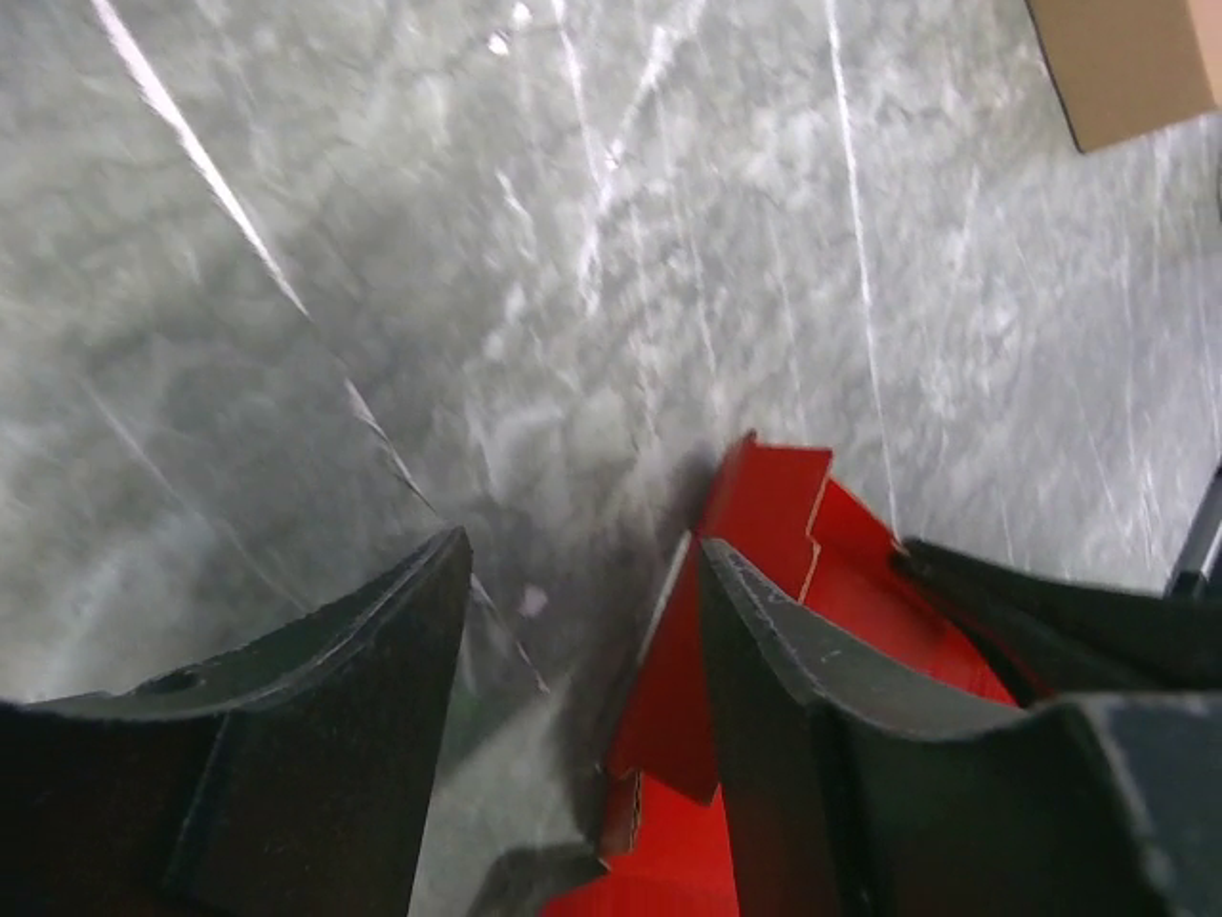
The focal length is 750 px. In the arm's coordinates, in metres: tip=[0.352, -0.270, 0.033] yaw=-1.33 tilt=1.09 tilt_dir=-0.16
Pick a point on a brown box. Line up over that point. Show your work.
Brown box: pixel (1135, 65)
Where the gripper would land: (529, 548)
Error right in the image ≈ 0.261 m
Error up in the image ≈ 0.195 m
Image right, in the arm's axes = (cos(yaw), sin(yaw)) = (cos(-1.33), sin(-1.33)) = (0.238, -0.971)
Image up, in the arm's axes = (-sin(yaw), cos(yaw)) = (0.971, 0.238)
Move = error right × image right + error up × image up = 0.261 × (0.238, -0.971) + 0.195 × (0.971, 0.238) = (0.251, -0.207) m
Target = tip + move = (0.352, -0.270) + (0.251, -0.207) = (0.603, -0.477) m
Length of the move = √(0.251² + (-0.207)²) = 0.325 m
Lined up to begin with (within 0.02 m)? 0.325 ≥ 0.02, so no
